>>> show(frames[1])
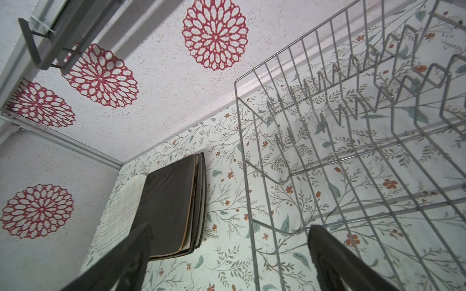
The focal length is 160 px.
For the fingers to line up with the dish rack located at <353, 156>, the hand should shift 7.6 in right.
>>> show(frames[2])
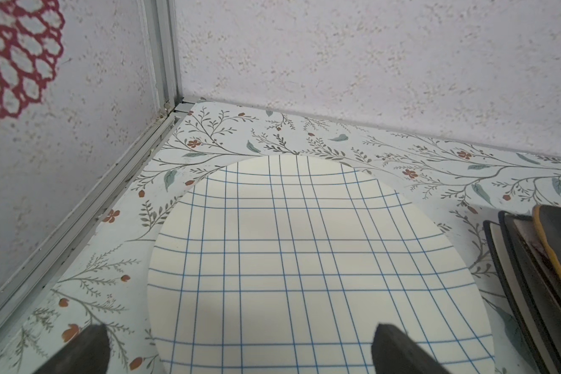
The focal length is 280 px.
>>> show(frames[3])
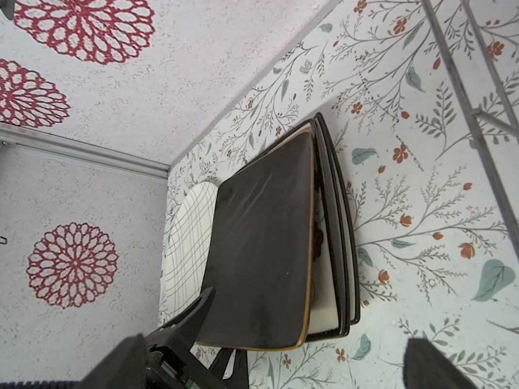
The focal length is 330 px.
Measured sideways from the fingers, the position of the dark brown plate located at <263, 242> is 0.4 in left.
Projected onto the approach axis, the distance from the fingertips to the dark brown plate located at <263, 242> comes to 8.8 in.
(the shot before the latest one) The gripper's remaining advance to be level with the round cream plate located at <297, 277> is 4.2 in.
